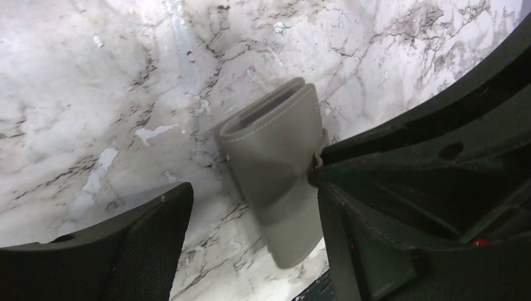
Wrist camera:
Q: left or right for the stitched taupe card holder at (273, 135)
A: right
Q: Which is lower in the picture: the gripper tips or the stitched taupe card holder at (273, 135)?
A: the gripper tips
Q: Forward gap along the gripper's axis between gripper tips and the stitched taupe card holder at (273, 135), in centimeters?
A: 2.3 centimeters
